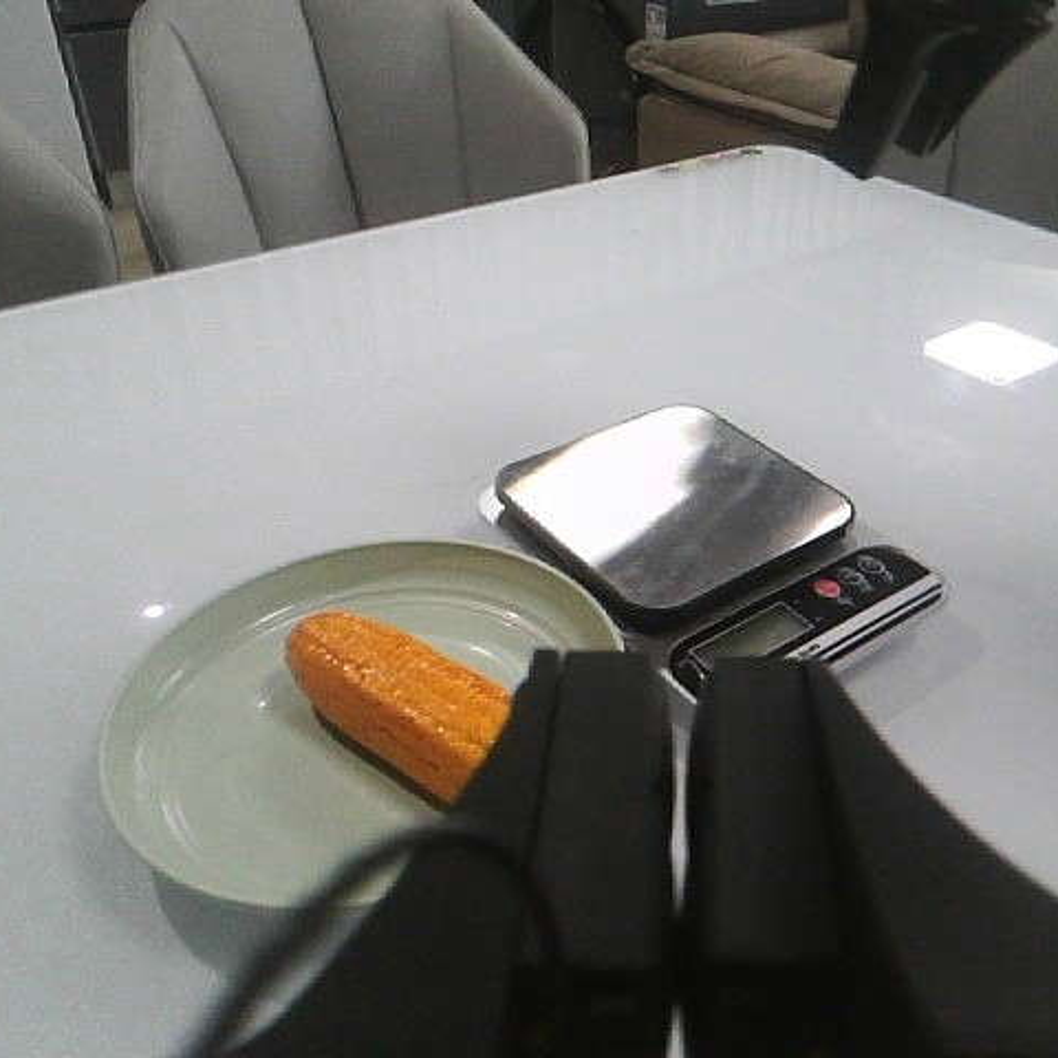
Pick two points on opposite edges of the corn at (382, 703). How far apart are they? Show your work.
Physical span ~ 4.2 cm
Edge pixels: (357, 742), (421, 644)
Span in pixels = sqrt((421 - 357)**2 + (742 - 644)**2) = 117 px
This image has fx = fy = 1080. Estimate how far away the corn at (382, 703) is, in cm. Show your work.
Depth = focal length * physical span / span in pixels = 1080 * 4.2 / 117 = 38.8 cm
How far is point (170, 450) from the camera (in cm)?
62.1
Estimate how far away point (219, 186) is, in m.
1.06
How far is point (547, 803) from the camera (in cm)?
8.7
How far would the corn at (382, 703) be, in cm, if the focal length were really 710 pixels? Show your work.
Depth = focal length * physical span / span in pixels = 710 * 4.2 / 117 = 25.5 cm
